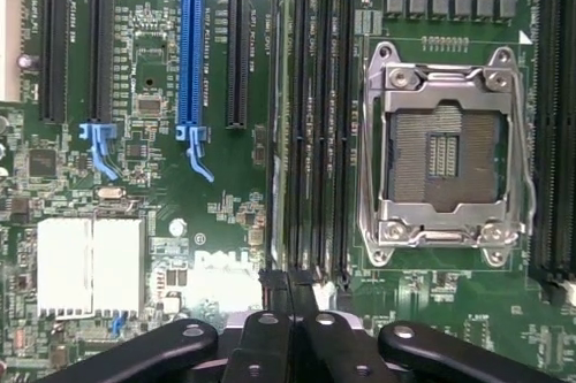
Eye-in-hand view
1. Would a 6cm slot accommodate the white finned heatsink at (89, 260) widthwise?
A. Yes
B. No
A
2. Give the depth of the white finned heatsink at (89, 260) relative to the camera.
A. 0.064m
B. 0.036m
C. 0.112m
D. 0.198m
D
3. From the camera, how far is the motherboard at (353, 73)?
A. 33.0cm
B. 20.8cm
B
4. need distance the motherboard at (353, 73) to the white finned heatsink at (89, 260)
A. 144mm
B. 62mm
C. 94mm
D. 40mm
A
